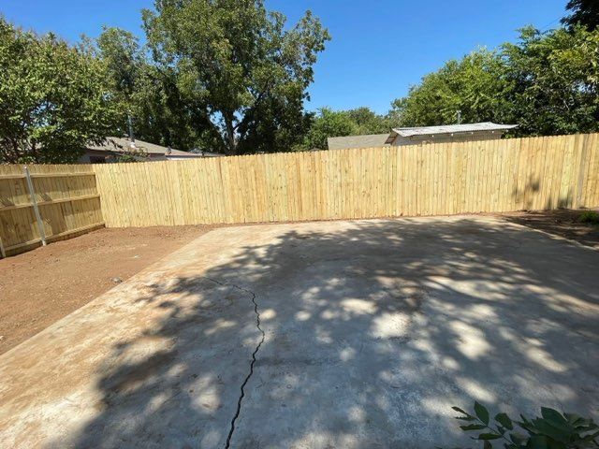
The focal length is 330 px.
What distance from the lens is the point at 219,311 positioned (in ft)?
11.6

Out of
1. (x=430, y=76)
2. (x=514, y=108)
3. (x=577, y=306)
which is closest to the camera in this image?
(x=577, y=306)

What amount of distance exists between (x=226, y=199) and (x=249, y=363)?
6.85 m

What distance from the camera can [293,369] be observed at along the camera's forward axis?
2.42 metres

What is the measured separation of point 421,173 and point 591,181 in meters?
3.96

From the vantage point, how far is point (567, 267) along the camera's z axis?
4.12m

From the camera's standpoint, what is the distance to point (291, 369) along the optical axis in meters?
2.42

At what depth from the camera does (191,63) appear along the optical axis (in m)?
17.2

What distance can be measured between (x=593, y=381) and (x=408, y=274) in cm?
219

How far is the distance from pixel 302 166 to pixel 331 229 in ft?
6.70

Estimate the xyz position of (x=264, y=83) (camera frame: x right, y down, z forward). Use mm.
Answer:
(-2086, -8370, 19562)

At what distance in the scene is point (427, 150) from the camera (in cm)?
805

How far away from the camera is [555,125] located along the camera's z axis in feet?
46.8

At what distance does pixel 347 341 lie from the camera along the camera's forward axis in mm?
2734

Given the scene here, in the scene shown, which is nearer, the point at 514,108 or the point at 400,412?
the point at 400,412

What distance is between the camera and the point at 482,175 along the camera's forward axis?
26.4 ft

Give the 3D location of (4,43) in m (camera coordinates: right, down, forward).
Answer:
(-8.89, -5.45, 9.91)

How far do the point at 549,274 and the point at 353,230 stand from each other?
12.2 ft

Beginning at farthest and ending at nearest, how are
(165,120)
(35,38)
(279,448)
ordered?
1. (165,120)
2. (35,38)
3. (279,448)

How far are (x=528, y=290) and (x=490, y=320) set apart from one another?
96 centimetres

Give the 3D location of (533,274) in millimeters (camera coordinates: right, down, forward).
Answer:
(2808, 602, 3959)

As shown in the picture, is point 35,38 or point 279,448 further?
point 35,38
